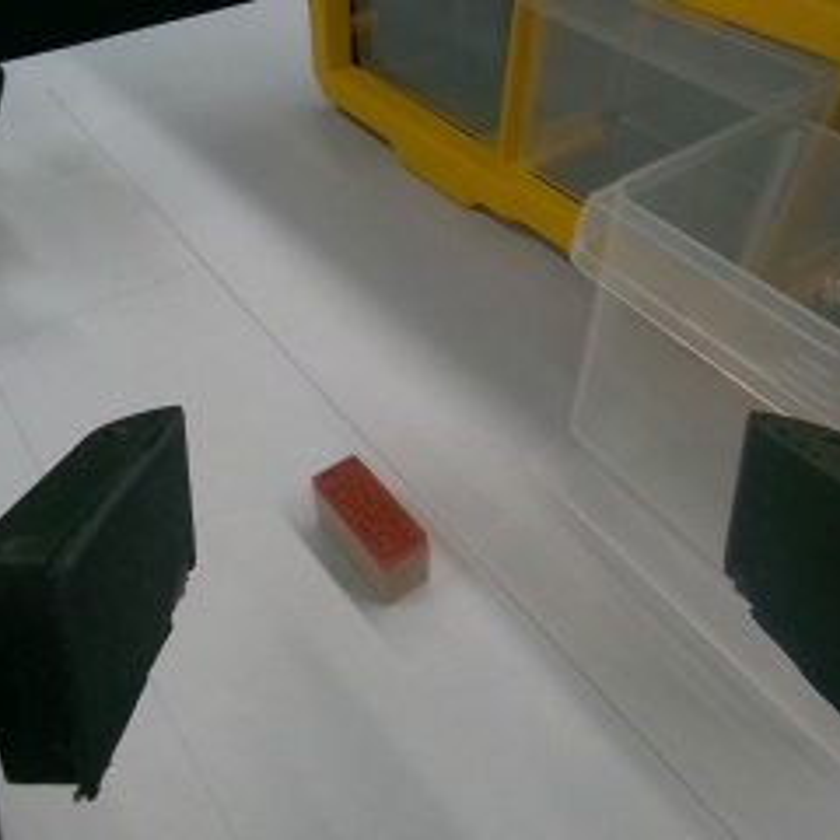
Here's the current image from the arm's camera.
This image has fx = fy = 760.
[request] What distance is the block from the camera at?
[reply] ~20.1 centimeters
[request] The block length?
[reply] ~4.1 centimeters
